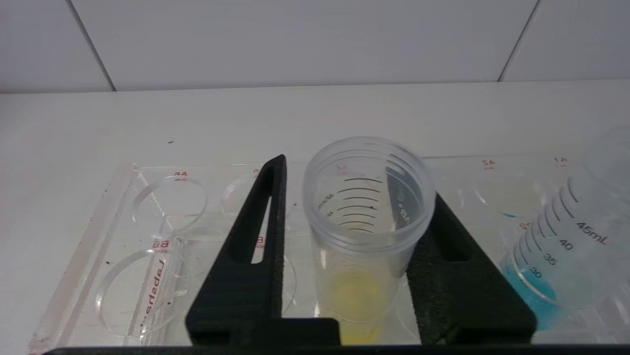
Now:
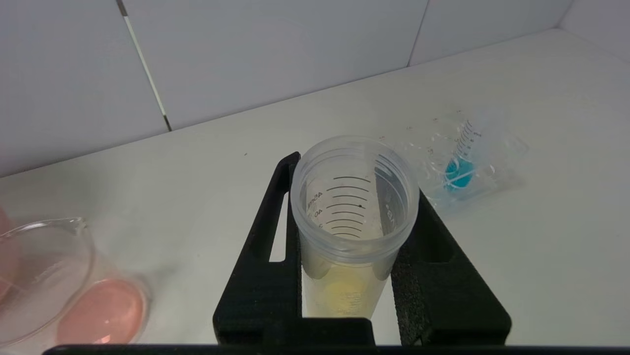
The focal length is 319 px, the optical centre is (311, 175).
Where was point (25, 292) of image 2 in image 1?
out of view
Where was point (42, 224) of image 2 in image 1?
out of view
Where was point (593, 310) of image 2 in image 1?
out of view
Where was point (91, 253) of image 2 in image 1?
out of view
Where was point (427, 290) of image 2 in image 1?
on the gripper
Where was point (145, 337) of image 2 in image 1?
out of view
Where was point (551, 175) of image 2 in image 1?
out of view
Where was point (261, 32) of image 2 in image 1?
out of view
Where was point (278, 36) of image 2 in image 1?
out of view
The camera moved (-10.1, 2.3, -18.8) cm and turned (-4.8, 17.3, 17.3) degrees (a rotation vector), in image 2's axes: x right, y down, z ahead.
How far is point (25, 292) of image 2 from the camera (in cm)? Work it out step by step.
Same point in image 1: out of view, so can't triangulate
Depth by eye ≈ 29.3 cm
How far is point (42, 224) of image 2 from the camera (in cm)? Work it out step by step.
Same point in image 1: out of view, so can't triangulate
Depth by eye ≈ 33.6 cm
